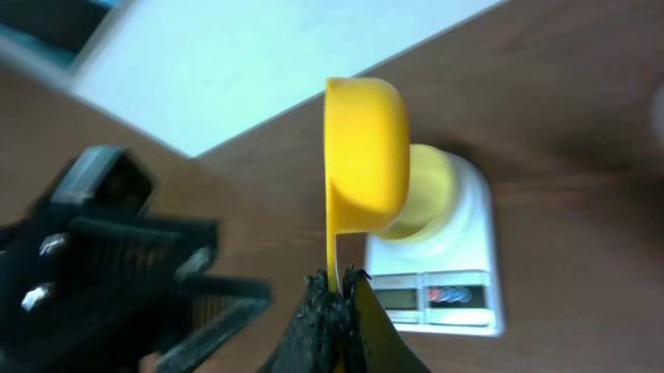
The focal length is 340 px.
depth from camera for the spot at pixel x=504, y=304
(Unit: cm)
33.6
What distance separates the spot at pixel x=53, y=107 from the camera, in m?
0.805
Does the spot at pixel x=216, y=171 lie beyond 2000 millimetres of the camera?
No.
